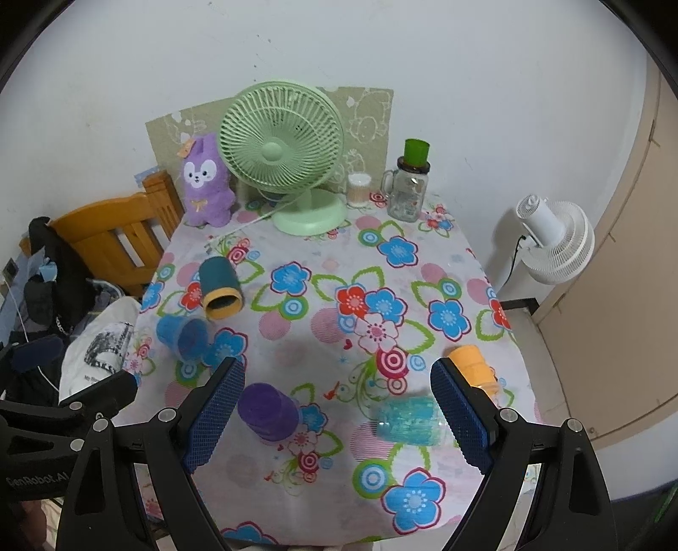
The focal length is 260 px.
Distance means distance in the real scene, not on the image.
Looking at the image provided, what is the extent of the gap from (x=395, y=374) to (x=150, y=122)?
0.767 metres

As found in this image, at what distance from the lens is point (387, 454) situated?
28.7 cm

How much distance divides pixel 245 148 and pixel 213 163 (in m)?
0.196

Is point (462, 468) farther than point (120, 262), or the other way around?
point (120, 262)

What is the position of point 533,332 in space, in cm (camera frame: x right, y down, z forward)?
(115.4, 24.8, 120.5)

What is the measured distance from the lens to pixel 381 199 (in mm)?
641

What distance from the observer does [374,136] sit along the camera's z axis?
547mm

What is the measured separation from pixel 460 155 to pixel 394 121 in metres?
0.214

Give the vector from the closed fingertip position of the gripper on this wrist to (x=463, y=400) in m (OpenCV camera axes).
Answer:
(0.044, 0.003, -0.050)

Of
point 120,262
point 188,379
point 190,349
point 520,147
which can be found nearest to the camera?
point 188,379

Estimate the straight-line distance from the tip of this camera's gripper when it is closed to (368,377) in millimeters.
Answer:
249

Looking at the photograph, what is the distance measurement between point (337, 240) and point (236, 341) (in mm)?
286

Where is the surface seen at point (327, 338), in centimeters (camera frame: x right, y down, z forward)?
(-1.5, 7.4, 39.9)

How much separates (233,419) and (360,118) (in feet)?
2.103

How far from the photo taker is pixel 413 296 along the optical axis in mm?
446

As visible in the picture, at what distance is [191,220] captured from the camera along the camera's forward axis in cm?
56.0

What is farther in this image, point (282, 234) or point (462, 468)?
point (282, 234)

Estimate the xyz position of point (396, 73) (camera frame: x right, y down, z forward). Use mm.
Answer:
(132, -478, 419)

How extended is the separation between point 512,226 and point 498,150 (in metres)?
0.342

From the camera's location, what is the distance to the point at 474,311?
42.6 cm

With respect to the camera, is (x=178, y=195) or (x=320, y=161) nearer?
(x=320, y=161)

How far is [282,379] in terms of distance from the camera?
0.355m

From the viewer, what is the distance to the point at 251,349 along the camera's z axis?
0.384 metres

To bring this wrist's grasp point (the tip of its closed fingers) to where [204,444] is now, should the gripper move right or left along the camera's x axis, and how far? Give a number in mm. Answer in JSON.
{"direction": "left", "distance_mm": 47}

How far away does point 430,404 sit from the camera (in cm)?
27.0

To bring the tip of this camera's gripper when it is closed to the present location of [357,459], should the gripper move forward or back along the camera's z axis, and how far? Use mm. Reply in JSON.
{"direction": "forward", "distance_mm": 156}

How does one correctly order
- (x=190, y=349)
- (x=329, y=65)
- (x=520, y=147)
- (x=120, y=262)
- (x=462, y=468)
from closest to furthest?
(x=462, y=468) → (x=190, y=349) → (x=329, y=65) → (x=520, y=147) → (x=120, y=262)
